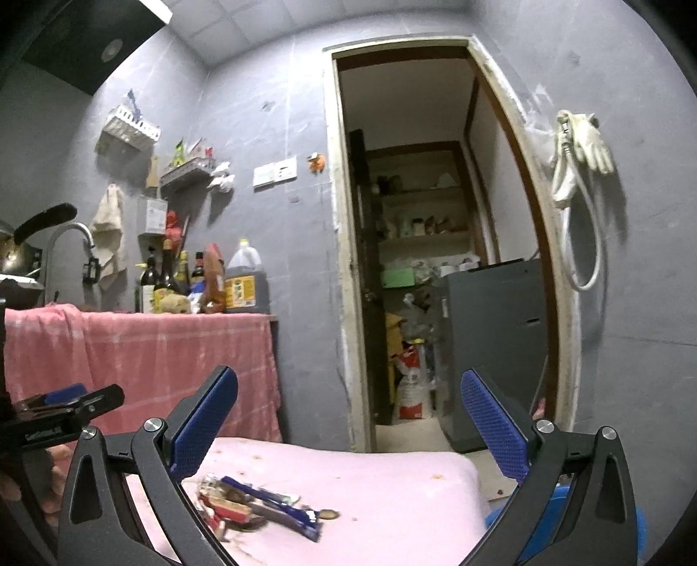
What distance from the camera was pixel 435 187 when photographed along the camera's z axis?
1944 mm

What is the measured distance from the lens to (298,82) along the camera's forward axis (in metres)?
0.91

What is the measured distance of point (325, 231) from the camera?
82.3cm

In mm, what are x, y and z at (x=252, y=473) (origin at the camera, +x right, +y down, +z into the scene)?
(-136, 266, 305)

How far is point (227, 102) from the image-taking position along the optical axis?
994 millimetres

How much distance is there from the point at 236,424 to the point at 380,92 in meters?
1.89

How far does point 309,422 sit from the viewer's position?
781 mm

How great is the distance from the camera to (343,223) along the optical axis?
0.82 meters

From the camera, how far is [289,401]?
79.9 cm

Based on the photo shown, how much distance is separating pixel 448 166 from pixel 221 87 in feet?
5.99

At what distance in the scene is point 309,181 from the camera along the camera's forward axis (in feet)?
2.78

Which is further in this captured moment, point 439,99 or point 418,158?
point 418,158

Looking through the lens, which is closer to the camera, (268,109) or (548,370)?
(548,370)

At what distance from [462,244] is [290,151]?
5.066 feet

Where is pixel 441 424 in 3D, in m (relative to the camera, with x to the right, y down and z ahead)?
(0.549, 0.774, 1.336)

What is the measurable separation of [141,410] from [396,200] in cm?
213.8

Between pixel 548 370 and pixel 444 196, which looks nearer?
pixel 548 370
